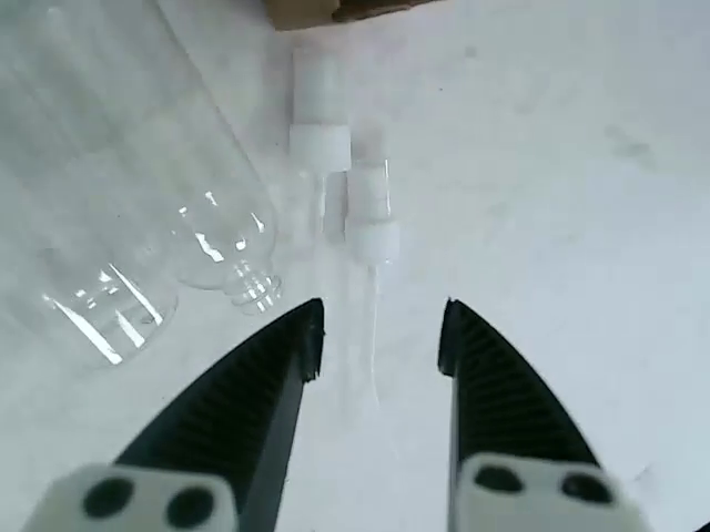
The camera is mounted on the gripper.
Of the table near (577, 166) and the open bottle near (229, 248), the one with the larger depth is the table.
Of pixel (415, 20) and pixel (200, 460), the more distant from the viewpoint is pixel (415, 20).
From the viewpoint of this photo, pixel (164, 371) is 20 centimetres away.
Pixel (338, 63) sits 19 centimetres from the camera.
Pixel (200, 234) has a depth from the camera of 19 centimetres.
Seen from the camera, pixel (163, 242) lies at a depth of 19 centimetres.
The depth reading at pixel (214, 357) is 21 centimetres.
